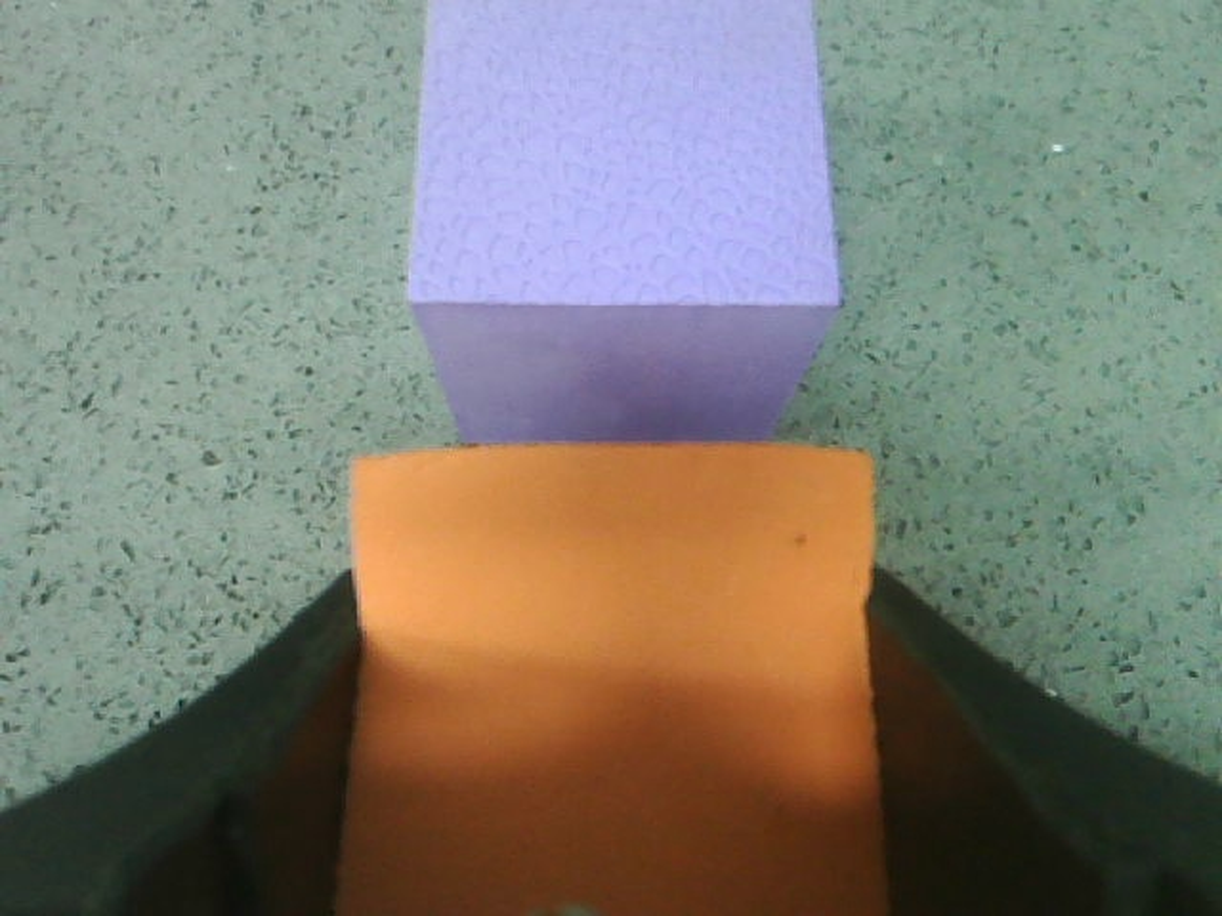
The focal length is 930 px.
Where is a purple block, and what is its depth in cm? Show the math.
Location: (621, 271)
Opposite edges: (413, 221), (831, 221)
Span in the image = 831 - 413 = 418 px
Physical span ≈ 5.9 cm
Depth = focal length · physical span / span in the image = 930 · 5.9 / 418 = 13.1 cm
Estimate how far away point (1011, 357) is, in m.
0.192
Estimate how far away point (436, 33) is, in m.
0.145
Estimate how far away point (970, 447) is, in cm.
18.5
